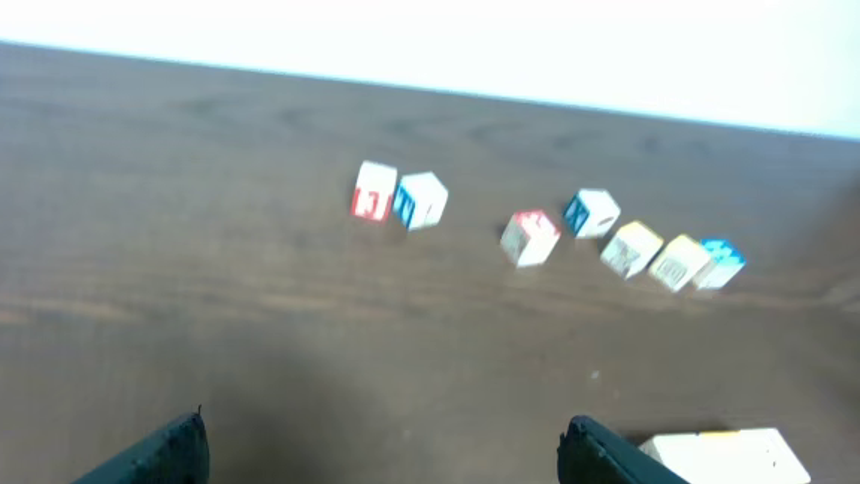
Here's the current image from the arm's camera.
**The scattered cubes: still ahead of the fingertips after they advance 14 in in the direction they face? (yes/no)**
no

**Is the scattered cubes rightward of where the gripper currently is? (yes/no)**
yes

